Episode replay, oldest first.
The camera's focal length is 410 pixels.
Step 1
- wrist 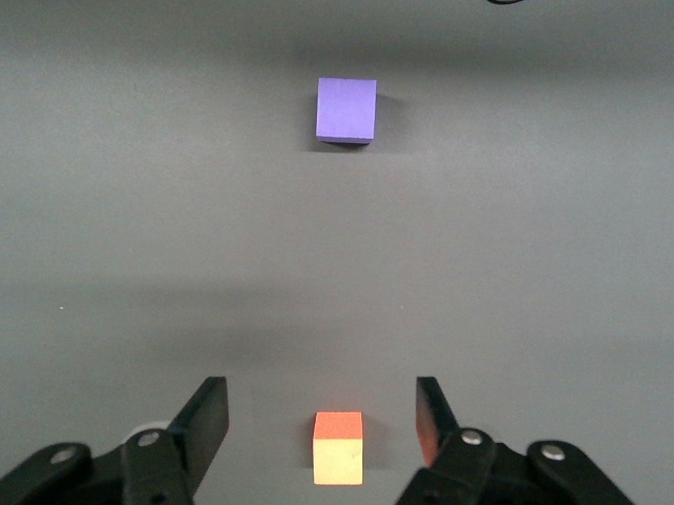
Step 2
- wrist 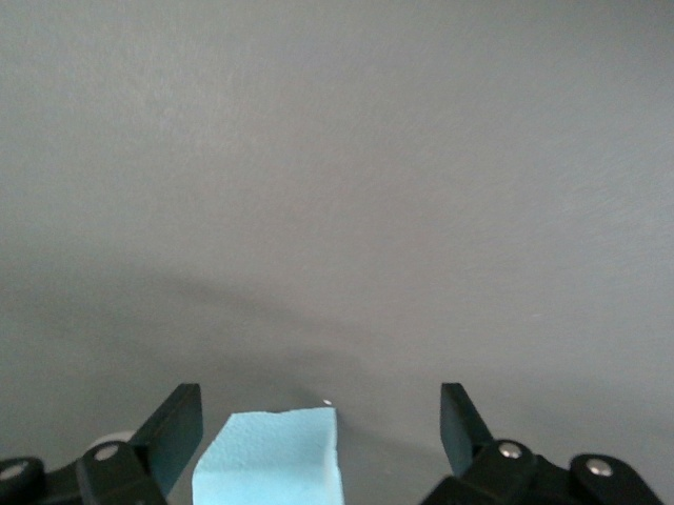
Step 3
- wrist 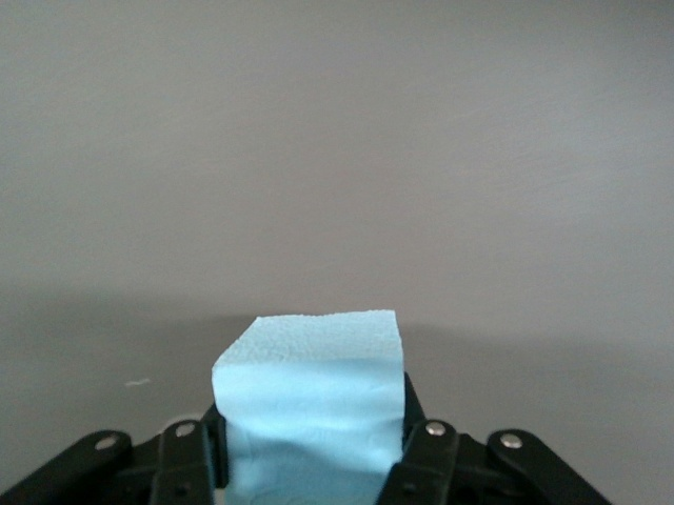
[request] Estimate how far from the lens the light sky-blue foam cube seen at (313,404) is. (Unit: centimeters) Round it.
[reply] 12
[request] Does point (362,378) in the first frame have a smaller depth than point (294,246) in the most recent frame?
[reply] nope
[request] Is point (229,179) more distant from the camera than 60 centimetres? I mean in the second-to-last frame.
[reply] nope
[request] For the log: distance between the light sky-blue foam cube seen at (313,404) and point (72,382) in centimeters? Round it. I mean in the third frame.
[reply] 19
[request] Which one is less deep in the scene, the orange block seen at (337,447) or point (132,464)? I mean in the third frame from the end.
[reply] point (132,464)
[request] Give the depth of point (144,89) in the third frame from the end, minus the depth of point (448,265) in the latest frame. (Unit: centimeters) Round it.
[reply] 24
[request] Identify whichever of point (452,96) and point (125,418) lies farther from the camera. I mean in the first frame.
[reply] point (125,418)
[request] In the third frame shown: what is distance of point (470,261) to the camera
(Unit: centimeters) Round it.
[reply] 24
